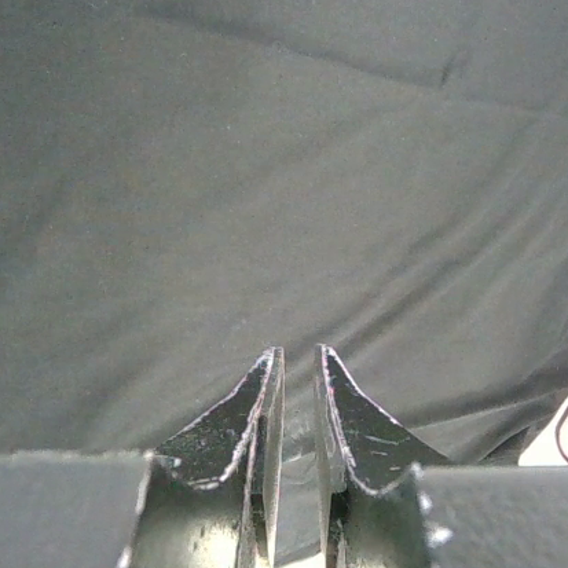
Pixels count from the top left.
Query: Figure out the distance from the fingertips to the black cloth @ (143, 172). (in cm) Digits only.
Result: 11.9
